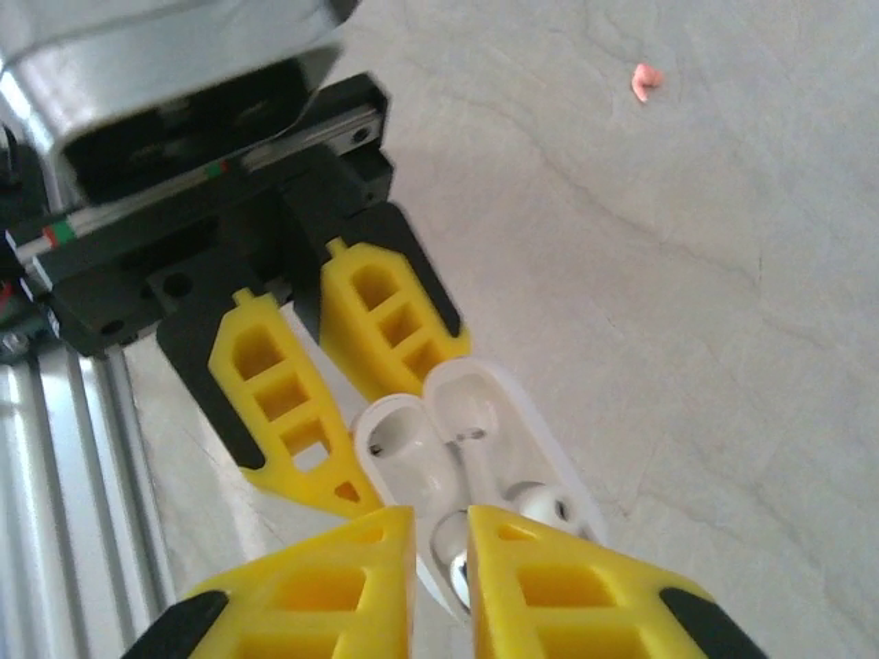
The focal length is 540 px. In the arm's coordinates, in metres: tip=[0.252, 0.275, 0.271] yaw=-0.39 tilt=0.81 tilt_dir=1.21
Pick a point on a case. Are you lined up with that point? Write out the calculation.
Case: at (467, 412)
Where the gripper would land if lowered vertically: (445, 533)
Gap right in the picture ≈ 0.006 m
Gap up in the picture ≈ 0.026 m
Picture right, in the arm's axes = (cos(yaw), sin(yaw)) = (cos(-0.39), sin(-0.39)) = (0.925, -0.380)
Picture up, in the arm's axes = (-sin(yaw), cos(yaw)) = (0.380, 0.925)
Move = gap right * picture right + gap up * picture up = 0.006 * (0.925, -0.380) + 0.026 * (0.380, 0.925) = (0.015, 0.022) m
Target = tip + move = (0.252, 0.275) + (0.015, 0.022) = (0.267, 0.297) m
Length of the move = sqrt(0.015^2 + 0.022^2) = 0.027 m
Lined up (within 0.02 m)? 0.027 >= 0.02, so no
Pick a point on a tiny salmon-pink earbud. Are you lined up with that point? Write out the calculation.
Tiny salmon-pink earbud: at (642, 81)
Where the gripper would land if lowered vertically: (445, 533)
Gap right in the picture ≈ 0.158 m
Gap up in the picture ≈ 0.335 m
Picture right, in the arm's axes = (cos(yaw), sin(yaw)) = (cos(-0.39), sin(-0.39)) = (0.925, -0.380)
Picture up, in the arm's axes = (-sin(yaw), cos(yaw)) = (0.380, 0.925)
Move = gap right * picture right + gap up * picture up = 0.158 * (0.925, -0.380) + 0.335 * (0.380, 0.925) = (0.273, 0.250) m
Target = tip + move = (0.252, 0.275) + (0.273, 0.250) = (0.525, 0.525) m
Length of the move = sqrt(0.273^2 + 0.250^2) = 0.370 m
Lined up (within 0.02 m)? 0.370 >= 0.02, so no
